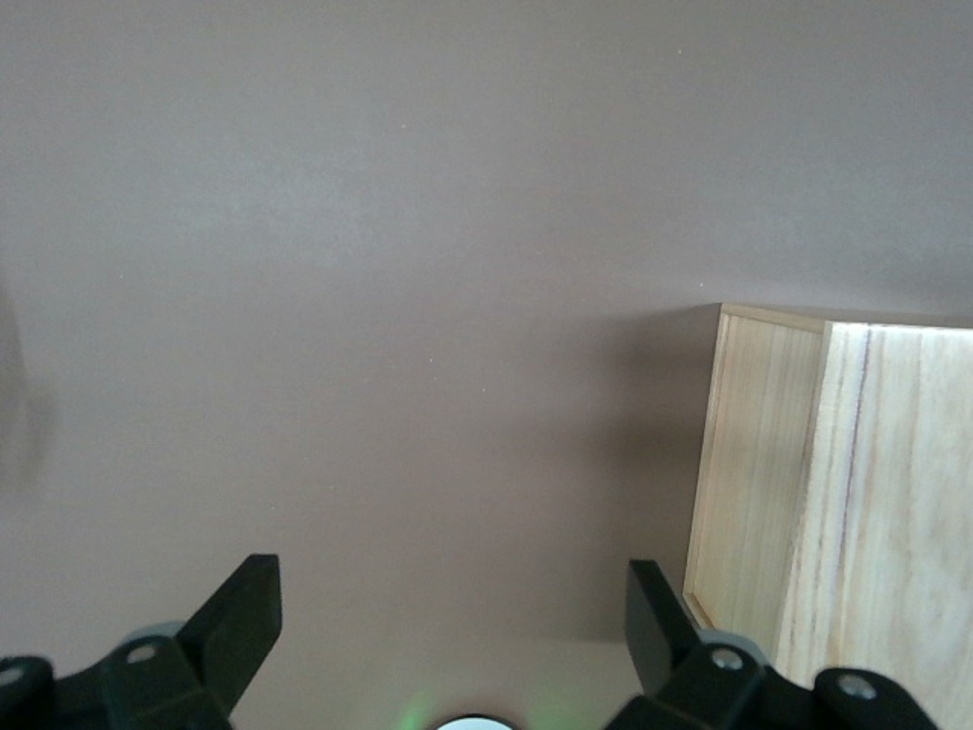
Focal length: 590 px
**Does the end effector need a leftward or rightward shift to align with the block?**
Right.

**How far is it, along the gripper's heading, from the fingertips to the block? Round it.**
28 centimeters.

